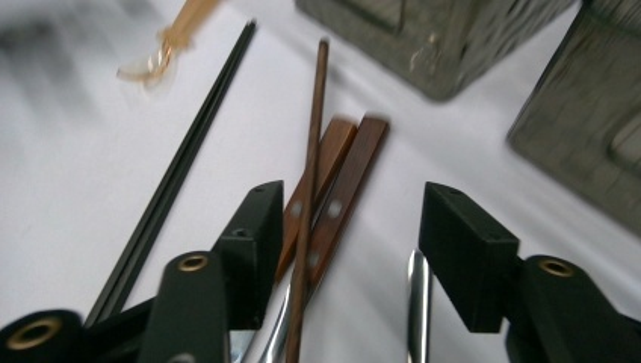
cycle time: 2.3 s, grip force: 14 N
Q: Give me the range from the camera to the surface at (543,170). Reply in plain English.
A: Roughly 16.2 centimeters from the viewpoint.
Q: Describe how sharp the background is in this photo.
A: The background is blurry, especially towards the top left corner.
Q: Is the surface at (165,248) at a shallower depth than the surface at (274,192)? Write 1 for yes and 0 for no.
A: 0
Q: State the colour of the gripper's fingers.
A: Black
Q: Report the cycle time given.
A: 2.3 s
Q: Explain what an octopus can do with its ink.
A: An octopus can release ink to confuse predators while it escapes.
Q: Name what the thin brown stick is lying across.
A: Two wooden handles
